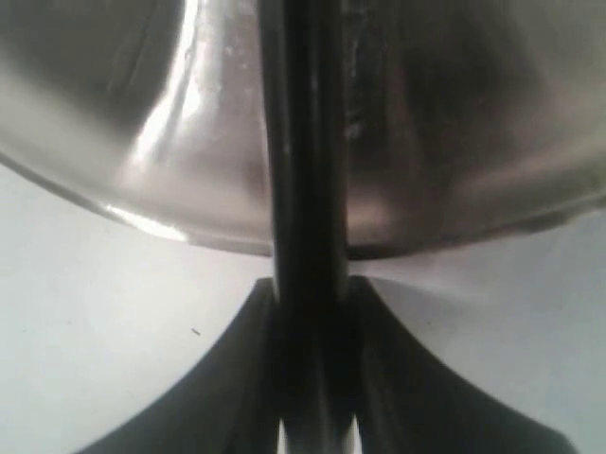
**Between point column 405, row 407 and point column 567, row 414, which is at greater depth?**
point column 567, row 414

**Estimate how far from the lens point column 74, row 253 is.**
Its depth is about 5.6 inches.

**Tell me if point column 492, row 404 is farther away than point column 376, row 333. Yes or no?**
No.

**Under 8 inches from the camera, point column 511, row 384? Yes or no?**
Yes.

